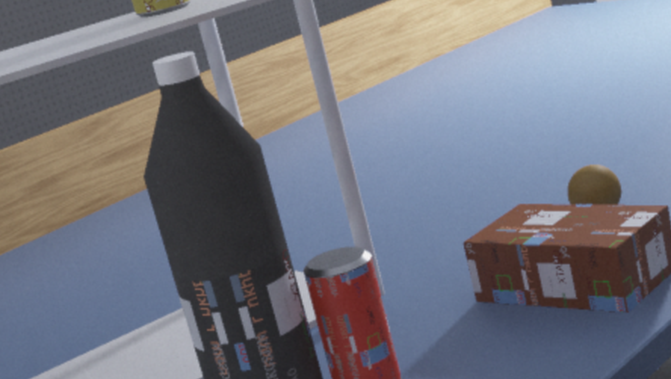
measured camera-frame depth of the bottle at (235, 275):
89.4 centimeters.
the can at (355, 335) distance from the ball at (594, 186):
42.7 centimeters.
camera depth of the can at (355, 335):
93.2 centimeters.
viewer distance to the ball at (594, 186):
125.9 centimeters.
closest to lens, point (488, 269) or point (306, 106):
Point (488, 269).
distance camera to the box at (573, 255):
105.7 centimeters.
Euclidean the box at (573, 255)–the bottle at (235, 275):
32.2 centimeters.
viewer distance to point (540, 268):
108.6 centimeters.
